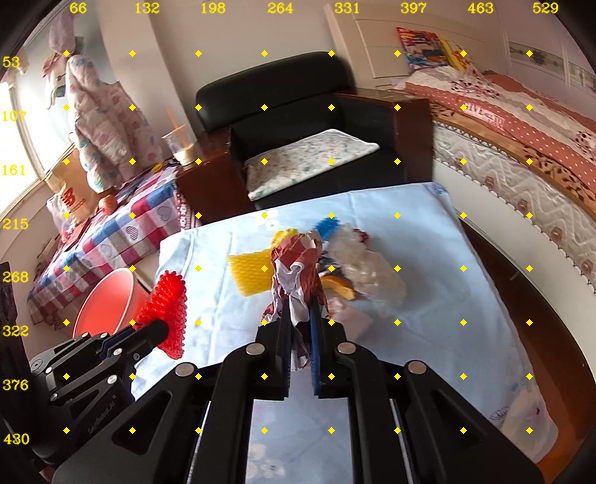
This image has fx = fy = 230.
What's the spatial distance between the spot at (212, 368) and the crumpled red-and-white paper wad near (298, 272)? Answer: I'd say 2.6 inches.
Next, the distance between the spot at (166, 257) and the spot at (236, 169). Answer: Just about 13.5 inches.
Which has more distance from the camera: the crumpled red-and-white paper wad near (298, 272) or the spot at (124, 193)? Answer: The spot at (124, 193) is further away.
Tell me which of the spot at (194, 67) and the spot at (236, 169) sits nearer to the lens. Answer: It's the spot at (236, 169).
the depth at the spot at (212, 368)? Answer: The spot at (212, 368) sits about 2.8 inches away.
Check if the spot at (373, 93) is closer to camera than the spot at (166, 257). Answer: No
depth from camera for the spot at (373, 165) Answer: Depth: 28.4 inches.
